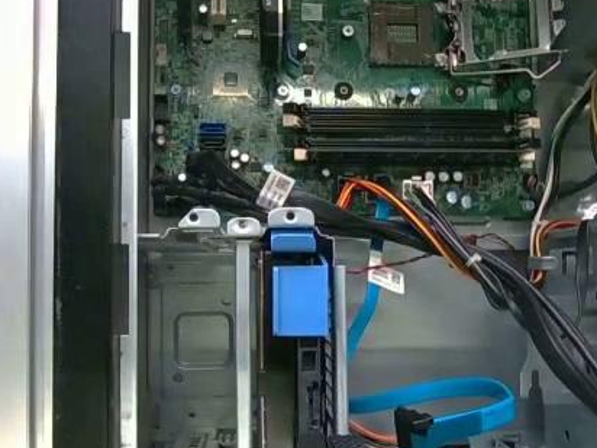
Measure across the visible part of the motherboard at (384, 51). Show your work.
Real span: about 23.0 cm
Endpoints: (155, 51), (516, 51)
Span in the image = 516 - 155 = 361 px
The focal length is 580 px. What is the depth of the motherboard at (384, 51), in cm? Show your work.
Depth = focal length * real span / span in the image = 580 * 23.0 / 361 = 37.0 cm
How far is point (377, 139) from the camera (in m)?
0.354
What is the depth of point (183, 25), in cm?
35.4
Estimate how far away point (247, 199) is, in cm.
29.7
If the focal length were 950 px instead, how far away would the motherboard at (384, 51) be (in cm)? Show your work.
Depth = focal length * real span / span in the image = 950 * 23.0 / 361 = 60.5 cm
